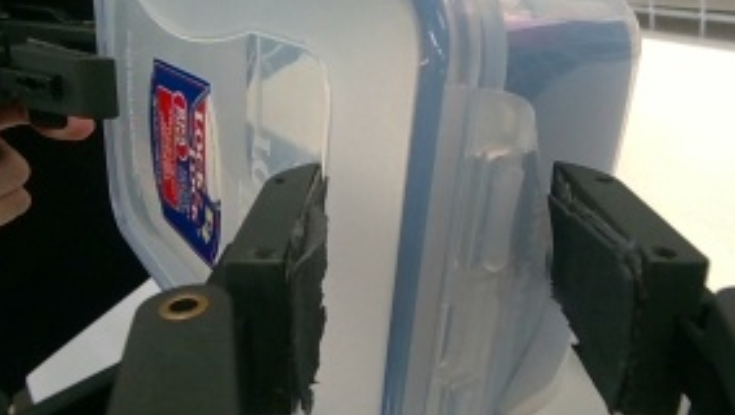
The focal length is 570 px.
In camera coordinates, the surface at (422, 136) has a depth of 8.4 centimetres.
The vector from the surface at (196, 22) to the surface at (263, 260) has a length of 13.2 centimetres.
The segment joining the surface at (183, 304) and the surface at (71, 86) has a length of 17.7 centimetres.
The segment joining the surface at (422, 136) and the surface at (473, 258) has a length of 2.4 centimetres.
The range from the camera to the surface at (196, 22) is 17.5 centimetres.
